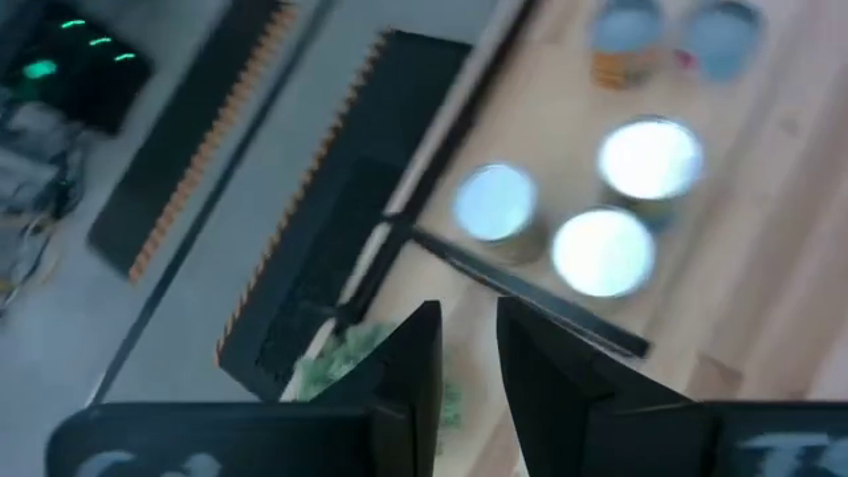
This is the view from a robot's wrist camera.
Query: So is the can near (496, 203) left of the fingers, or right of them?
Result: Right.
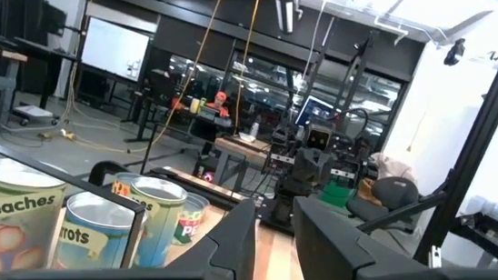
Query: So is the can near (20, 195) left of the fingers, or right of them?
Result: Left.
